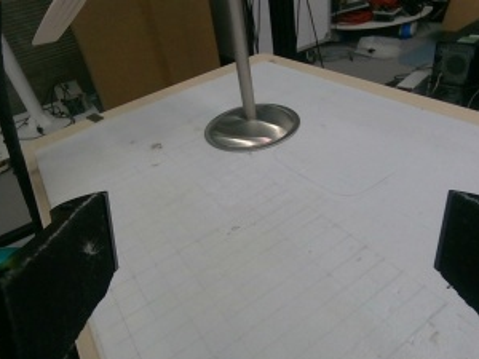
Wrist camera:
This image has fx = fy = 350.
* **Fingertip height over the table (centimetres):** 17.9
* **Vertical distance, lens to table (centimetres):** 25.3
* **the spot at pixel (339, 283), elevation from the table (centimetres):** 0.0
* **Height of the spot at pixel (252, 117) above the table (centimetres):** 1.7
